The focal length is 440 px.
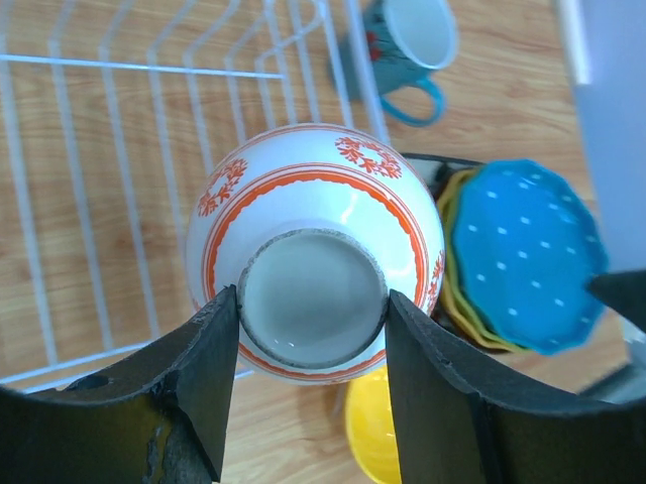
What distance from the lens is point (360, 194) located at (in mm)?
148

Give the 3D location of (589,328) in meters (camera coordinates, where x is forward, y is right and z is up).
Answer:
(0.433, 0.265, -0.086)

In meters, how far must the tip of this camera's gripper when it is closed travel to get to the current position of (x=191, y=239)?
0.052

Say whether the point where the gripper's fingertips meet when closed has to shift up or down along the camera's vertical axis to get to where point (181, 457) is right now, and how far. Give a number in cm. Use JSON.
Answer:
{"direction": "down", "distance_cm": 1.8}

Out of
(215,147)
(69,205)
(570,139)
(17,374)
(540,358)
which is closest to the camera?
(17,374)

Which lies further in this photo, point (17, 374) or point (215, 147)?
point (215, 147)

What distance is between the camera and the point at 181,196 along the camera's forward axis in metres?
0.336

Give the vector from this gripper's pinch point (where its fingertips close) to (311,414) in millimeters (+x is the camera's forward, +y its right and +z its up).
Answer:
(219, -7, -128)

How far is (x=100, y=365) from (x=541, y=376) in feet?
1.646

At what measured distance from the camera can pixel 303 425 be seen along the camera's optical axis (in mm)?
362

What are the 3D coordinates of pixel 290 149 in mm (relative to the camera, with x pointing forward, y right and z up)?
(154, -12, 33)

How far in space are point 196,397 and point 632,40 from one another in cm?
88.4

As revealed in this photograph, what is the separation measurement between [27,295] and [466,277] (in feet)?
1.131

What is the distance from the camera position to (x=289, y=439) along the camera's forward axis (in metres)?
0.354

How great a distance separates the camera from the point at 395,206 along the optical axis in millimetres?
152

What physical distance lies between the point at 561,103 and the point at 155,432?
0.783 metres

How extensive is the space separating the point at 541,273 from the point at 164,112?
0.387m

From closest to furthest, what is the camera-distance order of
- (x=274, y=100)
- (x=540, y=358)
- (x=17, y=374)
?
(x=17, y=374) → (x=274, y=100) → (x=540, y=358)

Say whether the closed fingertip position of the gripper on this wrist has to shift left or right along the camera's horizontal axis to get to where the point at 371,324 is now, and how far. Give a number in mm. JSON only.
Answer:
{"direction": "right", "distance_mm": 19}

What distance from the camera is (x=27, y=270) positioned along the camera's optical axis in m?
0.274

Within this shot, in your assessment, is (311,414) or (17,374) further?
(311,414)

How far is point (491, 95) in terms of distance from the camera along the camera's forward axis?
1.915 ft

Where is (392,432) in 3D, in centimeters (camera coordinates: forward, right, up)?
(37.8, 6.0, -16.6)

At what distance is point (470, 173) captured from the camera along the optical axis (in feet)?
1.463

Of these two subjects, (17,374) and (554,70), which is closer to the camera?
(17,374)

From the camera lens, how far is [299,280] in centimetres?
13.4

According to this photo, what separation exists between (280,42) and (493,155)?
1.032ft
